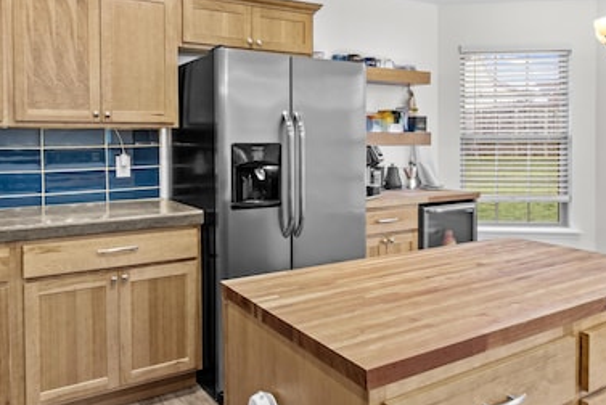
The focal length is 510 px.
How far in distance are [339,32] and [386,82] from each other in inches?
22.2

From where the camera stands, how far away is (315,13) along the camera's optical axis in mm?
3752

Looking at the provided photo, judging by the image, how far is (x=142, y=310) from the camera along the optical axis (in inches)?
104

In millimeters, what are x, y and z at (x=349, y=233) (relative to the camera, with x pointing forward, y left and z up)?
(3108, -278, -177)

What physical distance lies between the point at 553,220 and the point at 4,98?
4337 mm

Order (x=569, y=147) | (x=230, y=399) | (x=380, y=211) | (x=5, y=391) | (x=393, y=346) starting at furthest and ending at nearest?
(x=569, y=147)
(x=380, y=211)
(x=5, y=391)
(x=230, y=399)
(x=393, y=346)

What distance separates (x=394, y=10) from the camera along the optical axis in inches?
166

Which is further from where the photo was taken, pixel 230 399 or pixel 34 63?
pixel 34 63

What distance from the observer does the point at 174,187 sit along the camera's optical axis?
10.6 feet

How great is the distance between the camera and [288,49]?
3349 mm

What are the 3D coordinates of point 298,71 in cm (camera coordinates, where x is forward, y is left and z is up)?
(279, 3, 74)

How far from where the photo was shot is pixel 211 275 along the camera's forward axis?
9.08 feet

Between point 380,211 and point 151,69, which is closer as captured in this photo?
point 151,69

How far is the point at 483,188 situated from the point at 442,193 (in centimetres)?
91

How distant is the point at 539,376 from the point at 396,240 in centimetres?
228

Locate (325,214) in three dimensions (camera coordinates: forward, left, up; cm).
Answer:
(300, -13, -6)

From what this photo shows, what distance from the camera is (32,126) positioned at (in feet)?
8.51

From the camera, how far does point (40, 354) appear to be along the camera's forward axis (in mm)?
2433

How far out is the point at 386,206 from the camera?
11.3ft

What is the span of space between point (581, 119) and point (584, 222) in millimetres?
890

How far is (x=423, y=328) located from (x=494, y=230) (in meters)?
3.65

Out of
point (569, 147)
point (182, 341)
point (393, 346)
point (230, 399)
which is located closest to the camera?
point (393, 346)

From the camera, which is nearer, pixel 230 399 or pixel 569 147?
pixel 230 399
